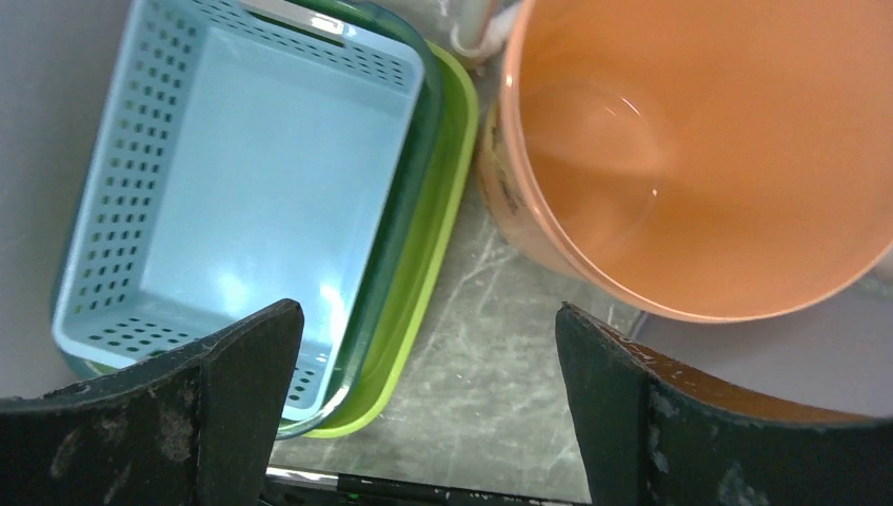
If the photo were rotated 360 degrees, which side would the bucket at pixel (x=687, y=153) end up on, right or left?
Right.
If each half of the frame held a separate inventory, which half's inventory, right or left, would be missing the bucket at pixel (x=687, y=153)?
Left.
